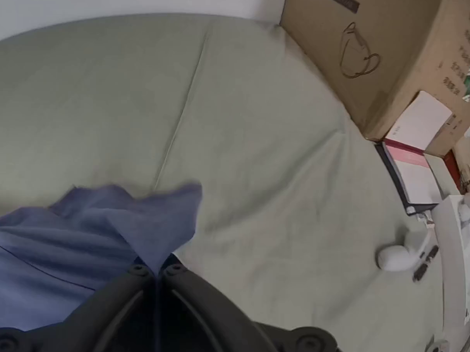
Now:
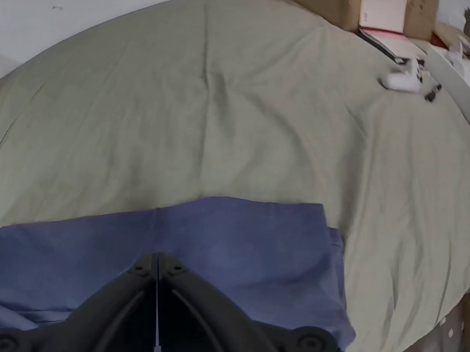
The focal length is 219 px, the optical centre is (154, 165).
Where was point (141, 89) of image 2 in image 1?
[63, 188]
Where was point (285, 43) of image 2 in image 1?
[286, 157]
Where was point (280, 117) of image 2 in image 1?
hidden
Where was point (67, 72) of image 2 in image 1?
[8, 95]
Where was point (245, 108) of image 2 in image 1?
hidden
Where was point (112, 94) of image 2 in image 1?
[32, 176]
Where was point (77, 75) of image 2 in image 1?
[13, 108]
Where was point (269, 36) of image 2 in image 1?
[269, 134]
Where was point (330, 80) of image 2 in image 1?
[317, 254]
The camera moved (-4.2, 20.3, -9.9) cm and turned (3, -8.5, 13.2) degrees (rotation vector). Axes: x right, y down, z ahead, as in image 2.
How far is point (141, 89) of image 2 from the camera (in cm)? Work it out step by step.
Same point in image 1: (63, 188)
Lens distortion: too large to triangulate
Estimated depth ≈ 38.1 cm
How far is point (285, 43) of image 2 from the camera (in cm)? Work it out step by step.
Same point in image 1: (286, 157)
Lens distortion: too large to triangulate
Estimated depth ≈ 35.0 cm
